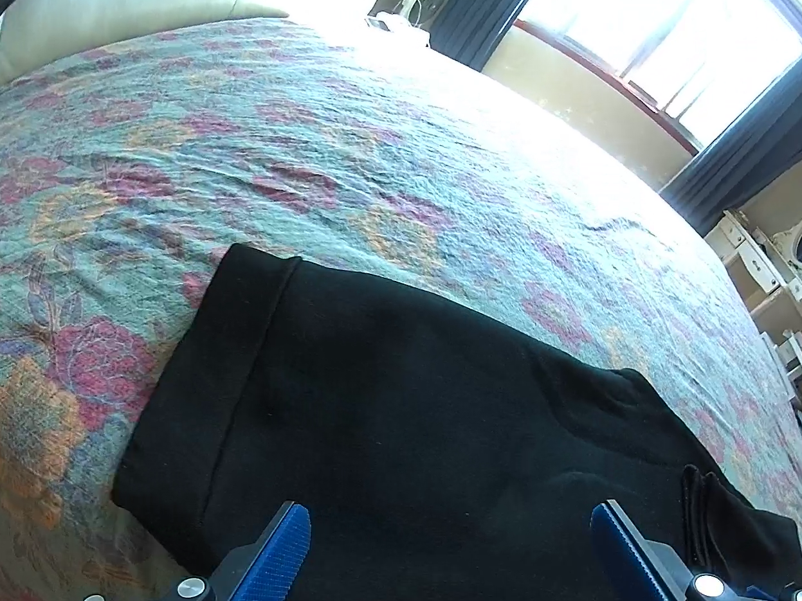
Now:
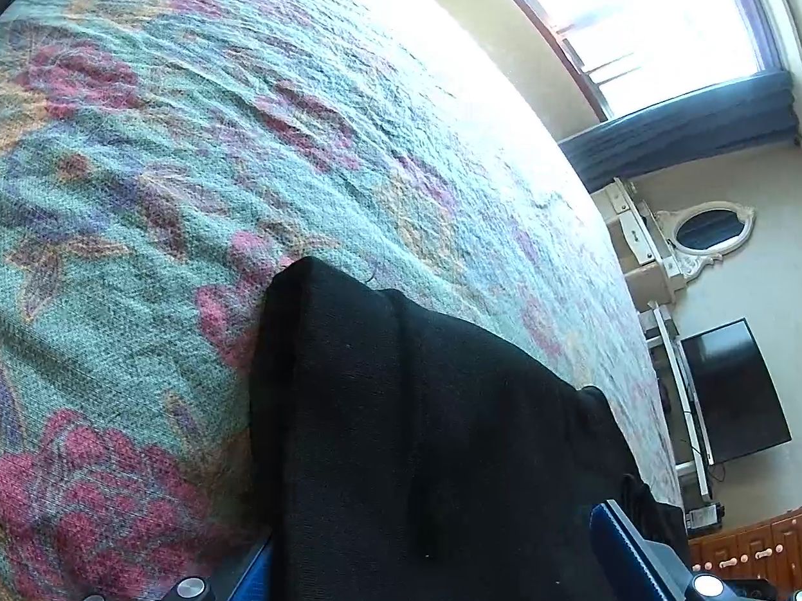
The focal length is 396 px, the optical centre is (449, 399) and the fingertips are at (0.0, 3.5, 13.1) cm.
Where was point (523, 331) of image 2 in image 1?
[522, 315]
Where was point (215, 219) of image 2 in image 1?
[205, 242]
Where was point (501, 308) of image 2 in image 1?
[490, 295]
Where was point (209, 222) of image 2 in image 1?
[200, 243]
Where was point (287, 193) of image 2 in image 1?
[262, 227]
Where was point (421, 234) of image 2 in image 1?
[393, 243]
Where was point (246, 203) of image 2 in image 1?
[228, 233]
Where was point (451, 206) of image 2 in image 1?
[440, 224]
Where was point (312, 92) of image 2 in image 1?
[303, 166]
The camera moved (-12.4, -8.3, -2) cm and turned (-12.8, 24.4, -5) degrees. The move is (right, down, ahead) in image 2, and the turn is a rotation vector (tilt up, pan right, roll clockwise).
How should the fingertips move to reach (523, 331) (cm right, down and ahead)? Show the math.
Same point in image 1: (522, 315)
Lens distortion: small
Corrected for the turn = (522, 315) rotated by (12.8, -24.4, 5) degrees = (361, 213)
Shift in x = 361 - 523 = -162 px
Pixels from centre = 361 - 449 = -88 px
Depth = (focal length * move right - pixels from centre * move ahead) / shift = (396 * (-12.4) - (-88) * (-2)) / (-162) = (-4910.4 - 176) / (-162) = -5086.4 / (-162) = 31.4 cm
Right of the camera ~ 6.1 cm
Down from the camera ~ -5.5 cm
Offset = (right, down, depth) - fingertips = (6.1, -5.5, 31.4) - (0.0, 3.5, 13.1) = (6.1, -9.0, 18.3) cm
Between the fingers? no
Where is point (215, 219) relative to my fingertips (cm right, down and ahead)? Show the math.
Same point in image 1: (205, 242)
Lens distortion: too large to triangulate
Depth by eye ~ 11.9 cm
Right of the camera ~ -8.8 cm
Down from the camera ~ -6.8 cm
Offset = (right, down, depth) - fingertips = (-8.8, -6.8, 11.9) - (0.0, 3.5, 13.1) = (-8.8, -10.3, -1.2) cm
Between the fingers? no
